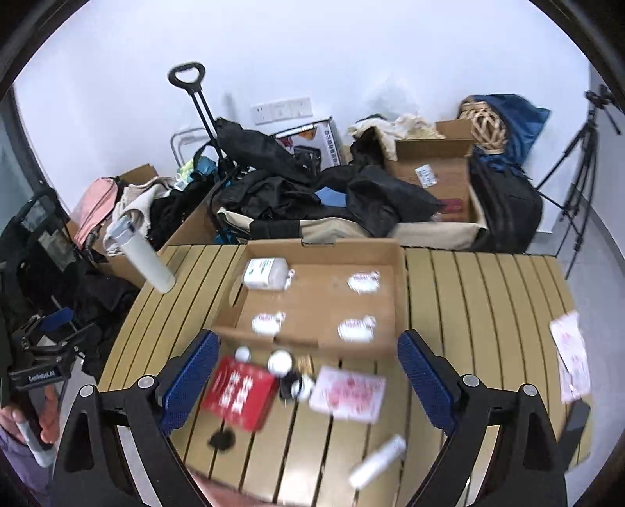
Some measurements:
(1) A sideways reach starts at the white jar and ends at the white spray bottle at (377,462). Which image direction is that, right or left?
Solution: Right.
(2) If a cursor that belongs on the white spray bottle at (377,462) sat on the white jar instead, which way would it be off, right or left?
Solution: Left.
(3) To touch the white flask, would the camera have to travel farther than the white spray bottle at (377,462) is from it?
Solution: Yes.
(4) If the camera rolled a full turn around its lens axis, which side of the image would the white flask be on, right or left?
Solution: Left.
